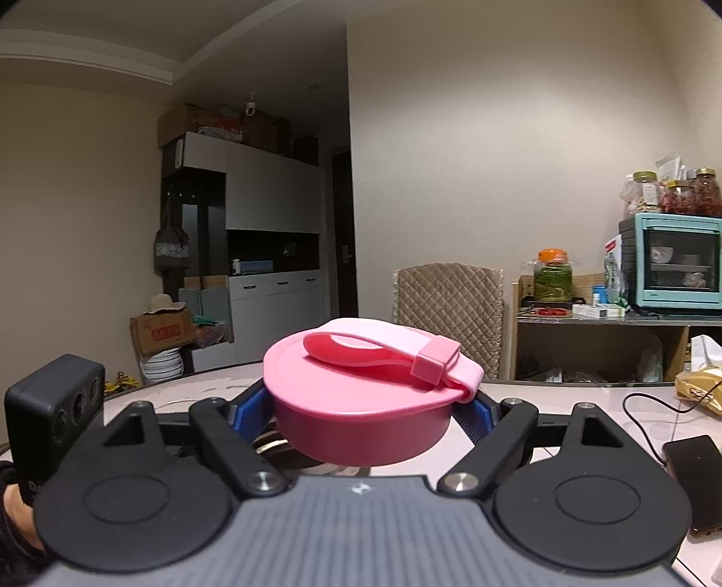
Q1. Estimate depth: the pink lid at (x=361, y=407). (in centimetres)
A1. Depth: 10.5 cm.

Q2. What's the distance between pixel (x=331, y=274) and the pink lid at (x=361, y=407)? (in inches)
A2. About 129.3 in.

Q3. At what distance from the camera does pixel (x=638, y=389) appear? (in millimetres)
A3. Looks like 421 mm.

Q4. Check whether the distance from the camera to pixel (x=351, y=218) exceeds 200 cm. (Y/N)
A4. Y

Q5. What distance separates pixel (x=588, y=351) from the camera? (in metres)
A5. The depth is 1.014 m.

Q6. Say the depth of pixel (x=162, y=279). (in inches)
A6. Around 86.0 in.

